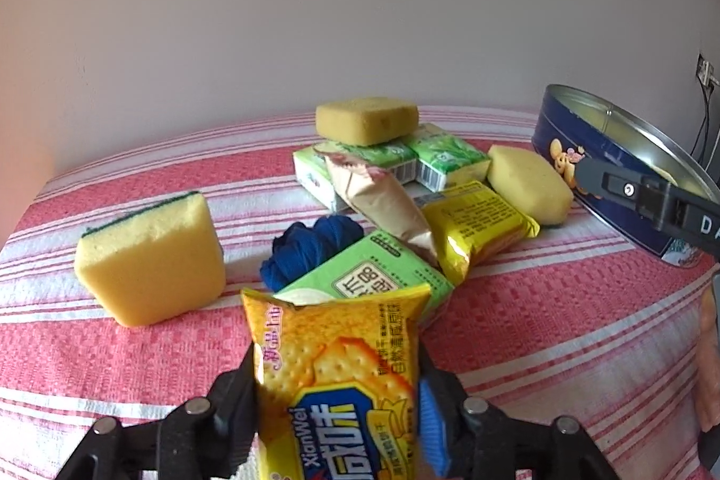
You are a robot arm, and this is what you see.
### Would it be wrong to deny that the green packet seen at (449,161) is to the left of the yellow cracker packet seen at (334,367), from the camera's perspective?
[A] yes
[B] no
B

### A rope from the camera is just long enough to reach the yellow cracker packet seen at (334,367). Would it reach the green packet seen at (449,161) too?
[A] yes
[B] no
B

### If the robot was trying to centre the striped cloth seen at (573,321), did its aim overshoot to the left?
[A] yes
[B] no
A

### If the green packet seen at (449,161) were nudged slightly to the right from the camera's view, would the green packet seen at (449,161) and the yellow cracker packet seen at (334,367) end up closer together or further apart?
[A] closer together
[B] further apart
B

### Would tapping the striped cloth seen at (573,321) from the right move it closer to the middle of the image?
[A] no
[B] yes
B

